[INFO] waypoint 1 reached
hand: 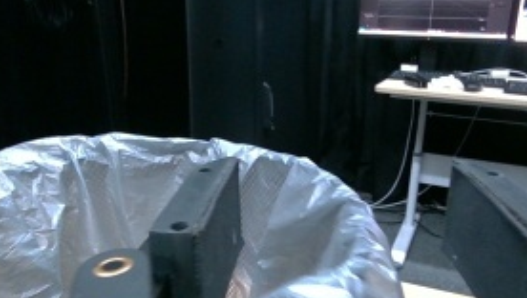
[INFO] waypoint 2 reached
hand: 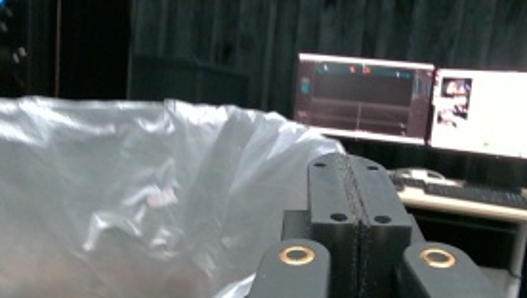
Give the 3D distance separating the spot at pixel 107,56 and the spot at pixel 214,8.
They're about 0.96m apart.
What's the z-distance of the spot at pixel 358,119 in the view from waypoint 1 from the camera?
The spot at pixel 358,119 in the view from waypoint 1 sits about 2.16m away.
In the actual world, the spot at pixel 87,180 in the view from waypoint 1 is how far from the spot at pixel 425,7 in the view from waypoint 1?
They're about 1.65m apart.
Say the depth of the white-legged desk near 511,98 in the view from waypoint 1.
Approximately 1.23m.
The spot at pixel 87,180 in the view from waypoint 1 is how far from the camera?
I'd estimate 0.29m.
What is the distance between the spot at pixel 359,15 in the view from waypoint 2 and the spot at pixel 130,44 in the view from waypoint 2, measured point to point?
roughly 1.11m
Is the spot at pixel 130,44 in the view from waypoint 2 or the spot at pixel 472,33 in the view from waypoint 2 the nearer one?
The spot at pixel 130,44 in the view from waypoint 2.
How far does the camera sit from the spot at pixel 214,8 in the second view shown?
2.26m from the camera.
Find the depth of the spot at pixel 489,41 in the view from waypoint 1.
I'd estimate 1.55m.
